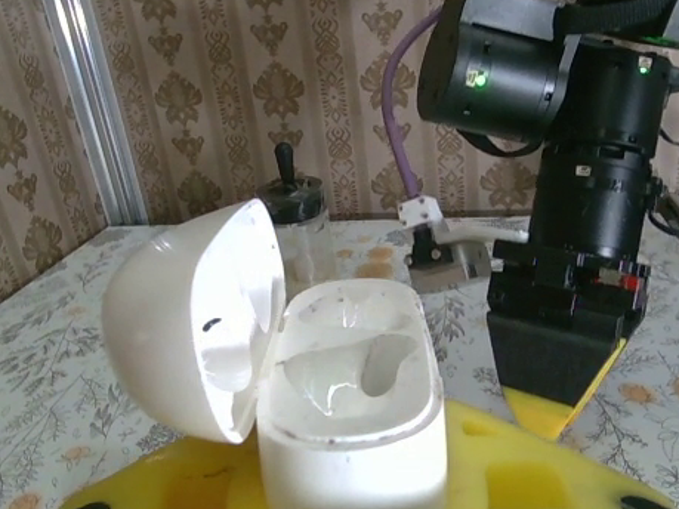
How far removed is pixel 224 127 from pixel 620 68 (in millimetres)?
577

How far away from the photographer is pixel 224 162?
0.789 meters

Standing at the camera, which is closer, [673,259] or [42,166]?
[673,259]

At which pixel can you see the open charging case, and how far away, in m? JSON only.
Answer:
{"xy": [349, 418], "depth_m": 0.059}

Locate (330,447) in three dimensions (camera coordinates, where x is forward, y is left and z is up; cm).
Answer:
(5.4, 0.1, -1.8)

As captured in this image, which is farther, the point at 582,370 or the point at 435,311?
the point at 435,311

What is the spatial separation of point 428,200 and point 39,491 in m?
0.307

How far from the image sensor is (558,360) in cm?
26.9

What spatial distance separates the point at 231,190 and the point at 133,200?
149 mm

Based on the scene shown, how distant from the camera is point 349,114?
72.0 centimetres

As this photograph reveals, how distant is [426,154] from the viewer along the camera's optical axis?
723mm

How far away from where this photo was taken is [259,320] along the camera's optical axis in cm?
7.3

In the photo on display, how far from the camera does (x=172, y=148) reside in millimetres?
798

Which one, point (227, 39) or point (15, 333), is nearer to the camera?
point (15, 333)

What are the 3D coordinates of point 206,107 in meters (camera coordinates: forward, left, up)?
(0.759, 0.176, 0.196)

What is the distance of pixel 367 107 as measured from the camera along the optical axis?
0.711 meters

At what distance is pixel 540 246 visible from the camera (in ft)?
0.891

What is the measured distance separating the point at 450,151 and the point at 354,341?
0.670 meters
